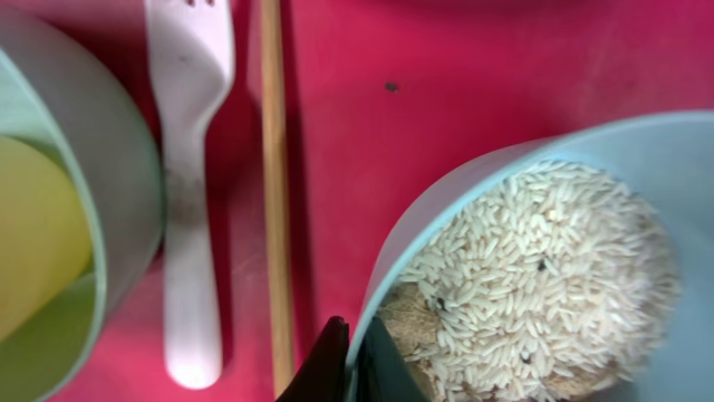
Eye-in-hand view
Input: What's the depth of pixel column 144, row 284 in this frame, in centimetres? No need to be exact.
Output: roughly 14 cm
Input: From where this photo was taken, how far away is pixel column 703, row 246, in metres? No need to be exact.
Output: roughly 0.10 m
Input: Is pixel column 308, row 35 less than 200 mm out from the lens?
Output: yes
